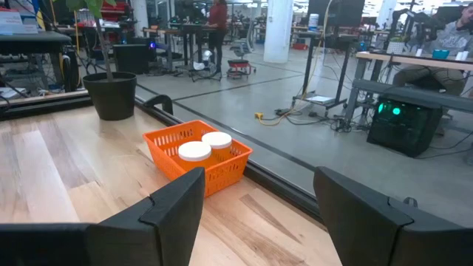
Jaw opening for the white cap at pixel (194, 151), in inches? Tell me briefly.
About 1.7 in across.
